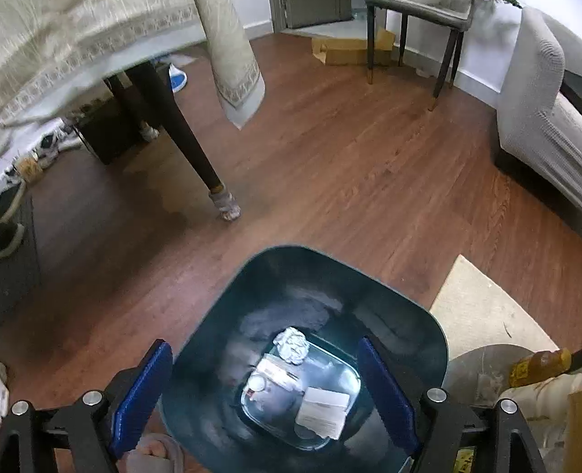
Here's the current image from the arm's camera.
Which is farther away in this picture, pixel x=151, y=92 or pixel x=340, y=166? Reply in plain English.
Of the pair pixel x=151, y=92 and pixel x=340, y=166, the one farther out is pixel x=340, y=166.
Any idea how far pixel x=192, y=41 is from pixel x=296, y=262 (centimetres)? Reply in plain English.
Pixel x=192, y=41 and pixel x=296, y=262 sit about 28.5 cm from each other.
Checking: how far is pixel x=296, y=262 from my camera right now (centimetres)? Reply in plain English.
From the lens, pixel x=296, y=262 is about 29.2 cm away.
